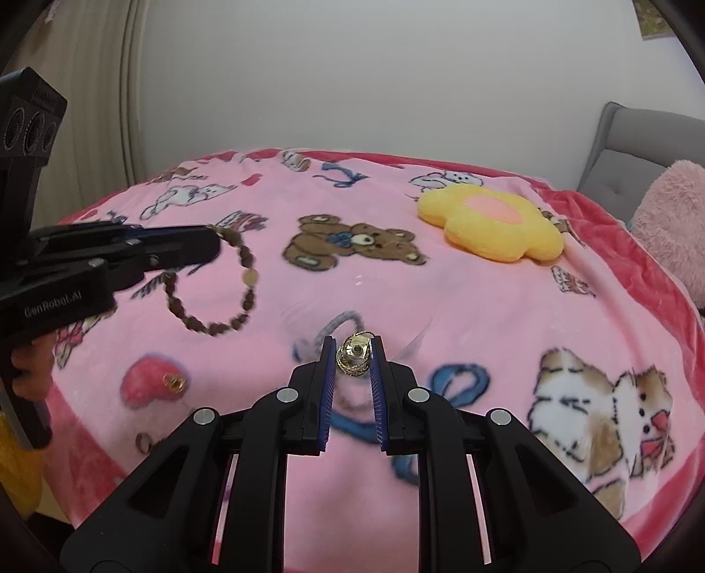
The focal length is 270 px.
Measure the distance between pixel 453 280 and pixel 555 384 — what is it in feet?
0.65

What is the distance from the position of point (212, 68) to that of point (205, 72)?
0.207 ft

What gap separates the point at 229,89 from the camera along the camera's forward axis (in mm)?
1175

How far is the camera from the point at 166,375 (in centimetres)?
21.5

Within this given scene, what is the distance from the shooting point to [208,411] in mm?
66

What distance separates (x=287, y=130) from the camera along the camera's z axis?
124.6cm

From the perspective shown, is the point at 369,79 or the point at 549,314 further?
the point at 369,79

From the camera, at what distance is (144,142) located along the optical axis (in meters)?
1.51

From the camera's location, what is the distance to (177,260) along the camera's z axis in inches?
4.30

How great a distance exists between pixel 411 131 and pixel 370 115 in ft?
0.67

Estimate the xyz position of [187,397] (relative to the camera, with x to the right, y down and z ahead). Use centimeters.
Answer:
(-15.4, 11.3, 20.3)

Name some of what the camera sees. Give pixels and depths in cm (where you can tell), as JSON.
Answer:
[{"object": "pink cartoon-print blanket", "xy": [462, 309], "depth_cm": 30.7}, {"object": "yellow flower cushion", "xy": [491, 223], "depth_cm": 42.4}, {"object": "bracelet", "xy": [237, 291]}, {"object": "gold ring", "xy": [353, 359]}]

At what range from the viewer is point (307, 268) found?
36.8 centimetres

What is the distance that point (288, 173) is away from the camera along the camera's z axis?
76.8 cm

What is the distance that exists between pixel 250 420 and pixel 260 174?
2.748 feet

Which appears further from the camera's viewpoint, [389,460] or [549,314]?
[549,314]

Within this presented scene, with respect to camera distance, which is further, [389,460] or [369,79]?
[369,79]

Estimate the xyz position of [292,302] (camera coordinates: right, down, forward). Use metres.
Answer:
(-0.069, 0.029, 0.318)
